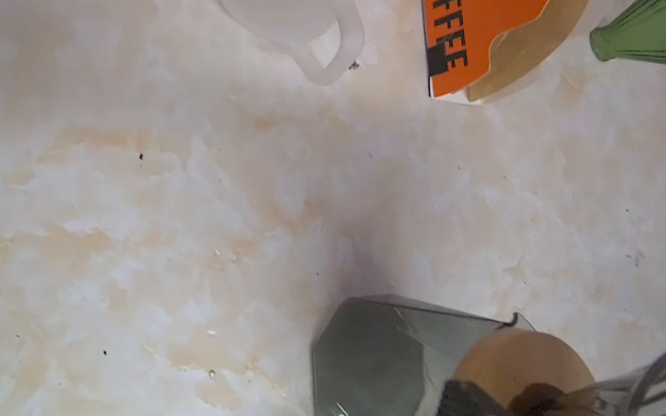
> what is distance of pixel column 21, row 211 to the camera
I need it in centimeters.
Somewhere near 21.4 centimeters.
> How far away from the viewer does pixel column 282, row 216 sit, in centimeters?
Close to 30.7 centimeters.
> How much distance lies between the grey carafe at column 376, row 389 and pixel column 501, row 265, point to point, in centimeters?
Around 18.2 centimeters.
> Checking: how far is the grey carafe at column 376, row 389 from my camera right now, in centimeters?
It's roughly 27.8 centimeters from the lens.
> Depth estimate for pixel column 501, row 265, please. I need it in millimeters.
423 millimeters or so.
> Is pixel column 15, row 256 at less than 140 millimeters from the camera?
No.
